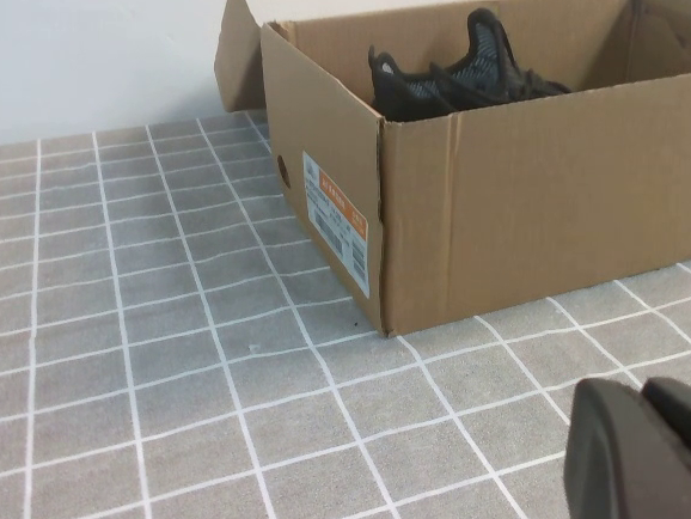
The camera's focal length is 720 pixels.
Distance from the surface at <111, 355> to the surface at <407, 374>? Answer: around 0.16 m
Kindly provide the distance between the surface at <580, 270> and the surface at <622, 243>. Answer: around 0.03 m
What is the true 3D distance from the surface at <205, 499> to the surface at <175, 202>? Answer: around 0.30 m
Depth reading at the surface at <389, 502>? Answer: around 0.30 m
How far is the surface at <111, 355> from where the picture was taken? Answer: around 0.40 m
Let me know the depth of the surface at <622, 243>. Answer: around 0.44 m
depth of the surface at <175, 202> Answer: around 0.56 m
